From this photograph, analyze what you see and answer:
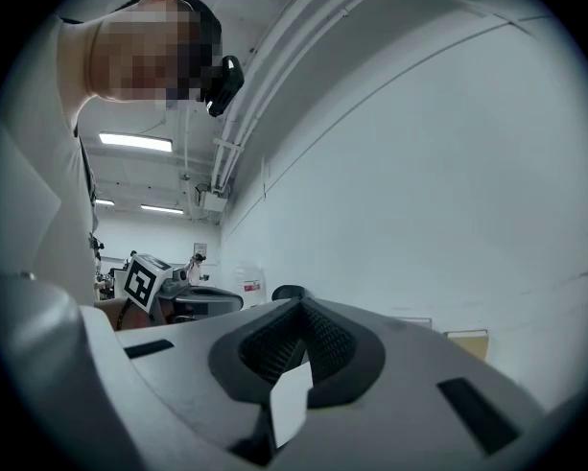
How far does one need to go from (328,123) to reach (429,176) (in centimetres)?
83.7

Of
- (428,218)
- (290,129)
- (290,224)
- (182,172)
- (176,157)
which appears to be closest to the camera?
(428,218)

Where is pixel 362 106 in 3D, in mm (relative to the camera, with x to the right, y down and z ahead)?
(415, -794, 656)

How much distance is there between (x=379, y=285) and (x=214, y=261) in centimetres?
657.3

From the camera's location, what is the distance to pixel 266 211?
171.1 centimetres

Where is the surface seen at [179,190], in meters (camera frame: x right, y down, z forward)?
(-3.719, -1.430, 3.917)

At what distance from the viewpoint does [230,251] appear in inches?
134.37

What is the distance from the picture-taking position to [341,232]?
30.48 inches

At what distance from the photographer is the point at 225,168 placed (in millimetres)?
2222

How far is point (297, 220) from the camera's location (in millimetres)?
1133

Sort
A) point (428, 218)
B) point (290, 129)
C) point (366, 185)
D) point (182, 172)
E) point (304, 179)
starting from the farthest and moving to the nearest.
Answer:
1. point (182, 172)
2. point (290, 129)
3. point (304, 179)
4. point (366, 185)
5. point (428, 218)

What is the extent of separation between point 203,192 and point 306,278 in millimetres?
3482

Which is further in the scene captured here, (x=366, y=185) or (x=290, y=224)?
(x=290, y=224)

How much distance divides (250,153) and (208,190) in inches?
56.75

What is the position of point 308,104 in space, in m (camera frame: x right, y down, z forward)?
(0.136, -1.338, 1.158)

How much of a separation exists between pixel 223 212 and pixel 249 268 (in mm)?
4455

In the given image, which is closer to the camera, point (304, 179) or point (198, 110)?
point (304, 179)

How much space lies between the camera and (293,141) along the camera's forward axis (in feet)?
4.349

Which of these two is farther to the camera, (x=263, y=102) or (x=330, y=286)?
(x=263, y=102)

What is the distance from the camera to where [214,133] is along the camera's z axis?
2.427m

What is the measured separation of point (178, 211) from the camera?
4398 mm

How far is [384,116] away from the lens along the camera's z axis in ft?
1.798

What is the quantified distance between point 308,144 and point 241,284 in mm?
1520
